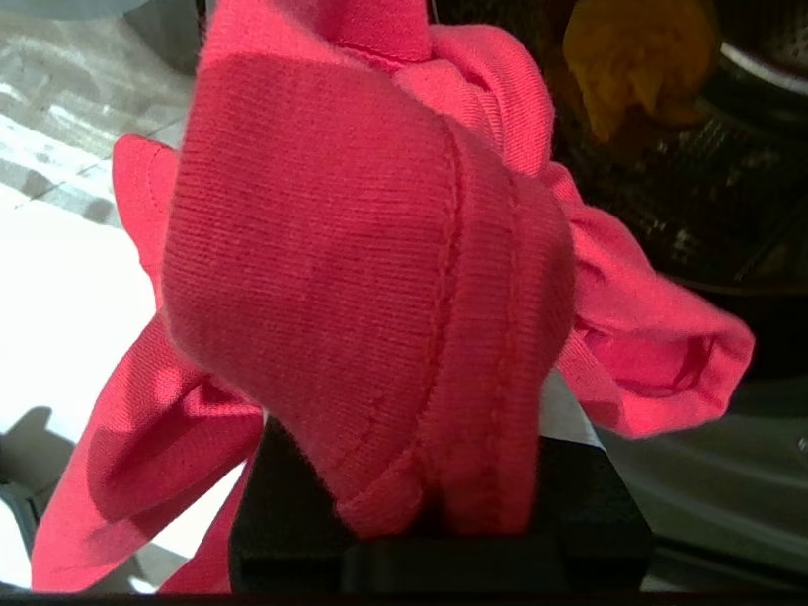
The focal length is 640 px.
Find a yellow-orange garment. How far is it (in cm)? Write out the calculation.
Position in the image: (636, 33)
Endpoints: (561, 41), (712, 69)
Size in pixels = √((712 - 561)² + (69 - 41)²) = 154 px
Real size ≈ 17.0 cm
Depth = focal length · real size / size in pixels = 640 · 17.0 / 154 = 70.6 cm
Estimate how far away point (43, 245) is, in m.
0.854
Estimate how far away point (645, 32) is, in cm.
70.7
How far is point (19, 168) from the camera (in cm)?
87.4
